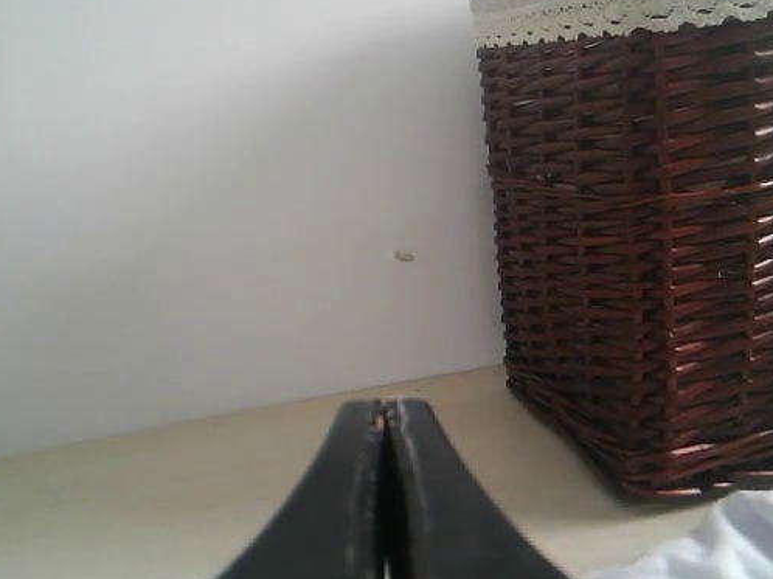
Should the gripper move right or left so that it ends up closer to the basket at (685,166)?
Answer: right
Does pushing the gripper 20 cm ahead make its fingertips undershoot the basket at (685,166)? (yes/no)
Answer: yes
